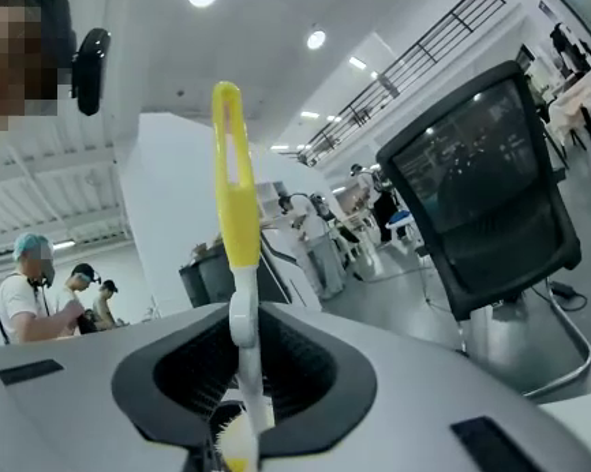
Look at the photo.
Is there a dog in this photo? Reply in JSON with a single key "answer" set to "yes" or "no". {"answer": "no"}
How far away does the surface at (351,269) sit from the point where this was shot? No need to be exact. Around 3.4 m
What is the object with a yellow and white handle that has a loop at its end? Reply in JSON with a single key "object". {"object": "brush"}
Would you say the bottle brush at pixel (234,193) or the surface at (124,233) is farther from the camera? The surface at (124,233)
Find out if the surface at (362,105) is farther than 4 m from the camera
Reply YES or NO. YES
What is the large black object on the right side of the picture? It is a chair with a mesh back.
